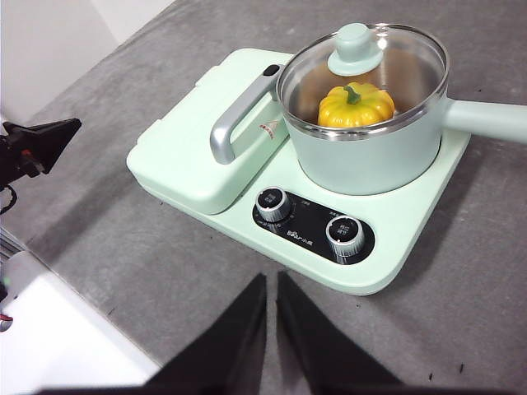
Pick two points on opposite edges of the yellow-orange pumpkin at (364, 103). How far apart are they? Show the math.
Physical span ≈ 7.5 cm
Endpoints: (318, 107), (392, 102)
Span in the image = √((392 − 318)² + (107 − 102)²) = 74 px
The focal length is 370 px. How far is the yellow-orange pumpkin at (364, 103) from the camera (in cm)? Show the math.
Depth = focal length × physical span ÷ span in the image = 370 × 7.5 ÷ 74 = 37.5 cm
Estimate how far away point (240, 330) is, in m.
0.08
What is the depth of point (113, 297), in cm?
45.3
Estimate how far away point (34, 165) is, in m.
0.46
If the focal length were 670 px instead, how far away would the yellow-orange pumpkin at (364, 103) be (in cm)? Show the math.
Depth = focal length × physical span ÷ span in the image = 670 × 7.5 ÷ 74 = 67.9 cm
